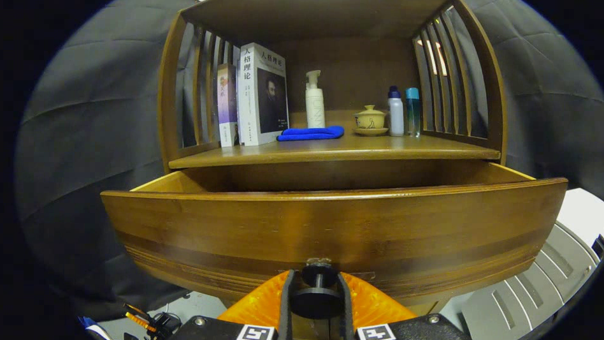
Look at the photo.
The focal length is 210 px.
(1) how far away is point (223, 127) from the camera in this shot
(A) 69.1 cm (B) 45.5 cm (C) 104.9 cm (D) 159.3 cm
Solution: (B) 45.5 cm
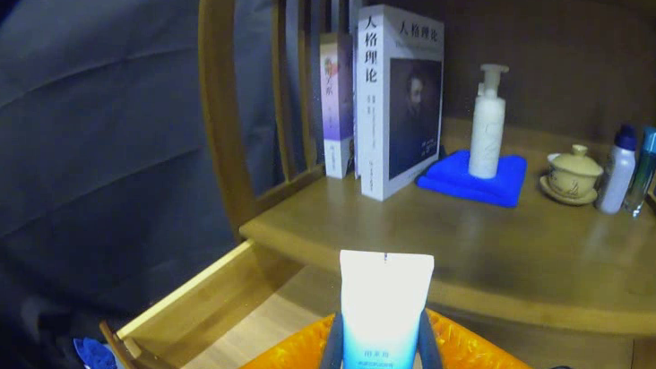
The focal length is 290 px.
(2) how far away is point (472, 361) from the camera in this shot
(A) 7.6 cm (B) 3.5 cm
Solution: (A) 7.6 cm
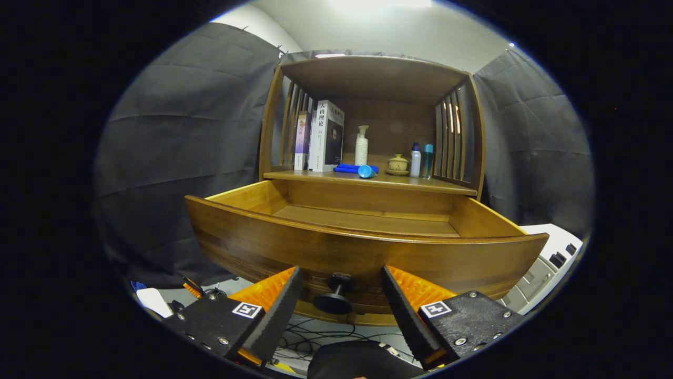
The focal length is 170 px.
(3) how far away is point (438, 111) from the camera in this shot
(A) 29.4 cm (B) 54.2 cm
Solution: (B) 54.2 cm
